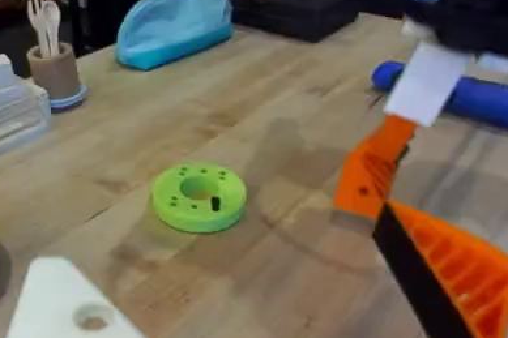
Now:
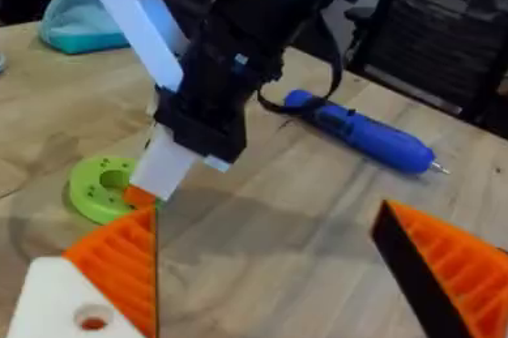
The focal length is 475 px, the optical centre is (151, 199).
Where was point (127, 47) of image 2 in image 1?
[199, 53]
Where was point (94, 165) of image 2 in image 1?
[174, 175]
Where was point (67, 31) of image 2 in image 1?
[140, 49]
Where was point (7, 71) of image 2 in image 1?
[89, 97]
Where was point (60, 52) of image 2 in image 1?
[137, 70]
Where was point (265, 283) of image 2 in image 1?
[362, 275]
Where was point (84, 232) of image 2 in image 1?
[170, 242]
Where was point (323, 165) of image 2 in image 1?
[423, 139]
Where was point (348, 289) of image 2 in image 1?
hidden
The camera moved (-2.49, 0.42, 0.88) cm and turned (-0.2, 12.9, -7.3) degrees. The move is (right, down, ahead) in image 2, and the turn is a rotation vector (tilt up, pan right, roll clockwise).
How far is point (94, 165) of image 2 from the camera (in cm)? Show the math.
Same point in image 1: (174, 175)
Lens distortion: small
Corrected for the turn = (174, 175) rotated by (0.2, -12.9, 7.3) degrees = (69, 169)
Shift in x = 69 - 94 = -25 px
Pixels from centre = 69 - 151 = -82 px
Depth = (focal length * move right - pixels from centre * move ahead) / shift = (475 * (-2.49) - (-82) * 0.88) / (-25) = (-1182.75 - (-72.16)) / (-25) = -1110.59 / (-25) = 44.4 cm
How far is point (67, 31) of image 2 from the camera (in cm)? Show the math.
Same point in image 1: (140, 49)
Lens distortion: small
Corrected for the turn = (140, 49) rotated by (0.2, -12.9, 7.3) degrees = (51, 36)
Shift in x = 51 - 67 = -16 px
Pixels from centre = 51 - 151 = -100 px
Depth = (focal length * move right - pixels from centre * move ahead) / shift = (475 * (-2.49) - (-100) * 0.88) / (-16) = (-1182.75 - (-88)) / (-16) = -1094.75 / (-16) = 68.4 cm
